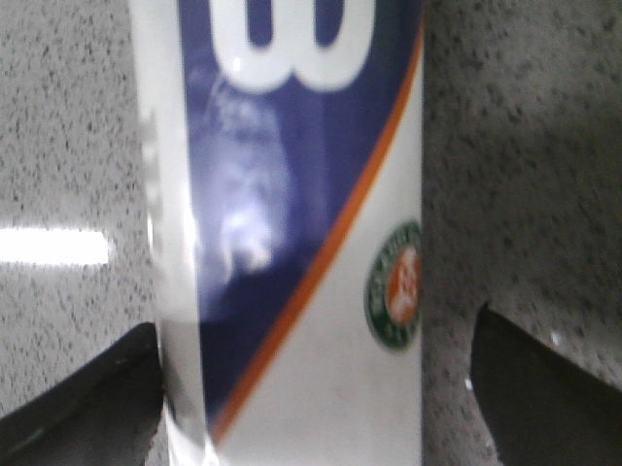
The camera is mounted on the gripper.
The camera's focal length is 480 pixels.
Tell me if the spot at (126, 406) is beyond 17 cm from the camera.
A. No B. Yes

A. No

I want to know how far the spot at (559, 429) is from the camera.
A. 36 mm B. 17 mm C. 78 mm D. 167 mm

C. 78 mm

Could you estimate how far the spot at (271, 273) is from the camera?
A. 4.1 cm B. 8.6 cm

B. 8.6 cm

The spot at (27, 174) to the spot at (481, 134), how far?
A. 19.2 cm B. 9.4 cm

A. 19.2 cm

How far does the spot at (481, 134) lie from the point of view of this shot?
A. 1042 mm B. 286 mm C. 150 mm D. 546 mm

C. 150 mm

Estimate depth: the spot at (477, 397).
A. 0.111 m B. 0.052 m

A. 0.111 m

